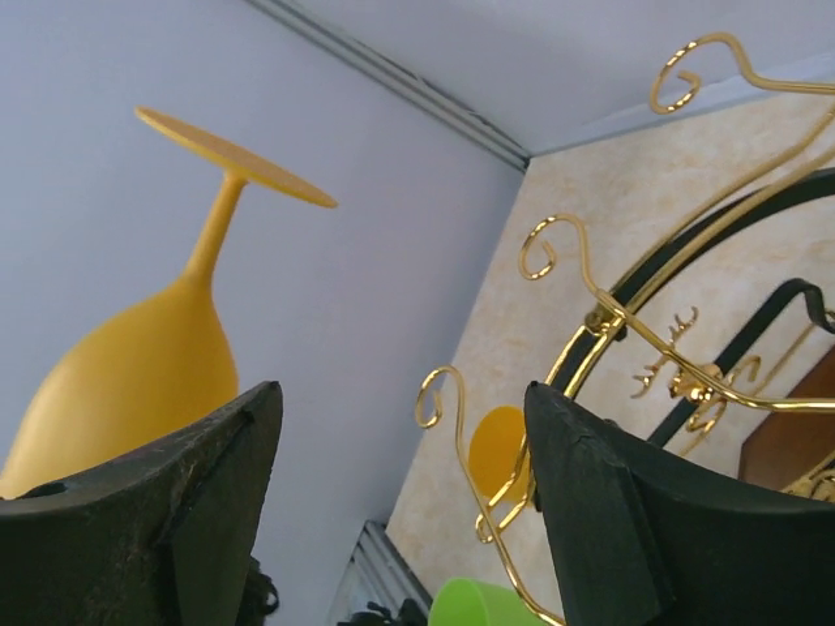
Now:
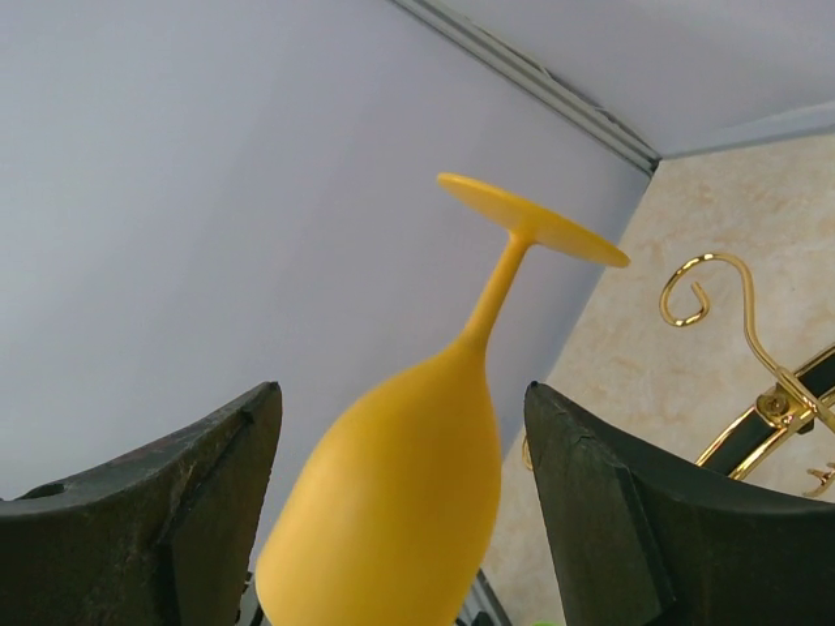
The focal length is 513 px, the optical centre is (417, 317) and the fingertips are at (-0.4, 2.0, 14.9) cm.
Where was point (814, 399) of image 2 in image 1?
[622, 308]
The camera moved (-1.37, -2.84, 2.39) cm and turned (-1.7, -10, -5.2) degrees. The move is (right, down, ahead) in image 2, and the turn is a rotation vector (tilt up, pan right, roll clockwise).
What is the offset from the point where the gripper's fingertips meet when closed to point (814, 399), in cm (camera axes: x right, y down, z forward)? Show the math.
Match in image 1: (622, 308)
Lens distortion: small
Without the rotation = (622, 308) rotated by (1.7, 10, 5.2) degrees = (736, 316)
Parallax in y = 316 - 399 = -83 px
Pixels from centre = 316 - 317 = -1 px
Depth = (focal length * move down - pixels from centre * move ahead) / parallax = (513 * (-2.84) - (-1) * 2.39) / (-83) = (-1456.92 - (-2.39)) / (-83) = -1454.53 / (-83) = 17.5 cm
Right of the camera ~ 13.7 cm
Down from the camera ~ 2.9 cm
Offset = (right, down, depth) - fingertips = (13.7, 2.9, 17.5) - (-0.4, 2.0, 14.9) = (14.1, 0.9, 2.6) cm
Between the fingers? no
